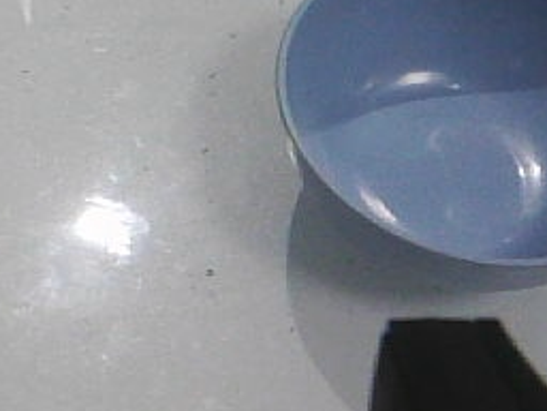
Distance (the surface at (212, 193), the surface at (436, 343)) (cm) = 28.5
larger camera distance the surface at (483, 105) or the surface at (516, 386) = surface at (483, 105)
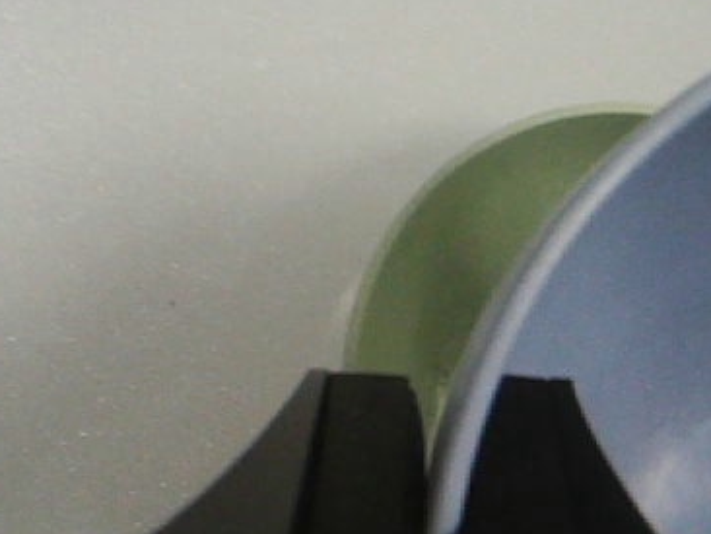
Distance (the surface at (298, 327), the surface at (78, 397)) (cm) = 5.9
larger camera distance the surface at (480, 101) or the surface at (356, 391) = surface at (480, 101)
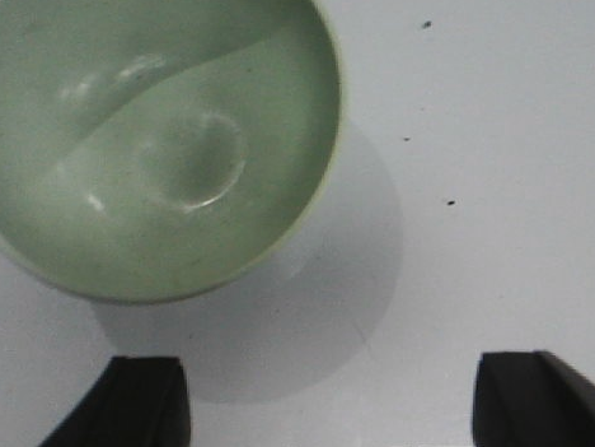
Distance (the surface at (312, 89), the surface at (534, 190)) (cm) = 10.7
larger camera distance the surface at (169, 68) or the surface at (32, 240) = surface at (169, 68)
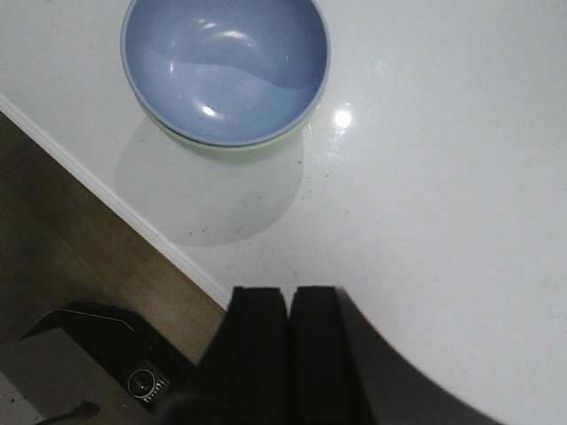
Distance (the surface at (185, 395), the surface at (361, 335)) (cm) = 3.6
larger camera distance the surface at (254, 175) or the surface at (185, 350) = surface at (185, 350)
